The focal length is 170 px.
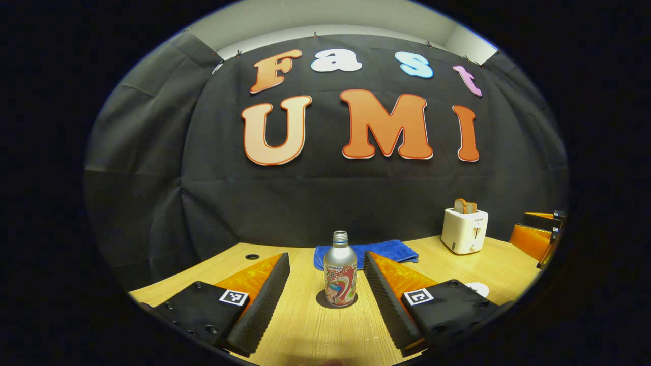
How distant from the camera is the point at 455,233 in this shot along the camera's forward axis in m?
0.417

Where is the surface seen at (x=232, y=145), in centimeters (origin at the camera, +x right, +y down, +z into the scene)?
(-40.4, -20.2, 61.0)

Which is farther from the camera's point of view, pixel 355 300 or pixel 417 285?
pixel 355 300

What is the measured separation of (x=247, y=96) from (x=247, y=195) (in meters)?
0.536

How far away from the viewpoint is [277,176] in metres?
0.599

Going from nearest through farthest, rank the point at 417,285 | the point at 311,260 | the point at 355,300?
the point at 417,285 → the point at 355,300 → the point at 311,260

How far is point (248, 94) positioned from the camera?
0.612 m

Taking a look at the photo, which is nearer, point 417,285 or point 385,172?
point 417,285

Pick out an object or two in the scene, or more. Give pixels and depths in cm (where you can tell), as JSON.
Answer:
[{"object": "white toaster", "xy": [465, 230]}, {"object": "folded blue cloth", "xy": [394, 252], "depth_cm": 48.4}, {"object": "silver water bottle", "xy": [339, 272]}, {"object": "dark round coaster", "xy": [321, 301], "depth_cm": 28.2}, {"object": "wooden table", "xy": [305, 331]}]

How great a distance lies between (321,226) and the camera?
23.86 inches

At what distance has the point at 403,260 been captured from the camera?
0.429m

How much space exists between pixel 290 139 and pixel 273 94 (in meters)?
0.284

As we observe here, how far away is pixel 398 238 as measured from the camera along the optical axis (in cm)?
59.8

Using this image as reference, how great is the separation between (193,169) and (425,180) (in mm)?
996

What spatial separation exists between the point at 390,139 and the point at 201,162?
810 millimetres

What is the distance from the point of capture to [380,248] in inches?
21.06

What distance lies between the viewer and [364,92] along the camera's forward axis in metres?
0.539

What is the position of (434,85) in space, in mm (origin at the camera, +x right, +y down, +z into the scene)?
(531, -551, 498)
